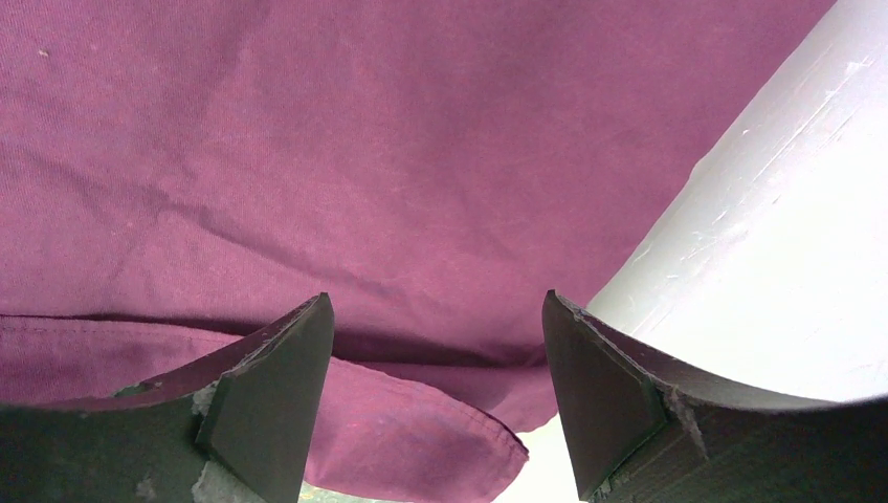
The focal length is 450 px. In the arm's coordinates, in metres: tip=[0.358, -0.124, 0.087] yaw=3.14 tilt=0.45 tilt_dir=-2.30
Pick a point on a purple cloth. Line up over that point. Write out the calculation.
Purple cloth: pixel (420, 157)
Going straight down, the gripper lands at: (387, 206)
Error right in the image ≈ 0.016 m
Error up in the image ≈ 0.022 m
Image right, in the arm's axes = (cos(yaw), sin(yaw)) = (cos(3.14), sin(3.14)) = (-1.000, 0.002)
Image up, in the arm's axes = (-sin(yaw), cos(yaw)) = (-0.002, -1.000)
Move = error right * image right + error up * image up = 0.016 * (-1.000, 0.002) + 0.022 * (-0.002, -1.000) = (-0.016, -0.022) m
Goal = tip + move = (0.358, -0.124) + (-0.016, -0.022) = (0.342, -0.146) m
Distance to move = sqrt((-0.016)^2 + (-0.022)^2) = 0.027 m
Lined up before moving (within 0.02 m)? 0.027 >= 0.02, so no
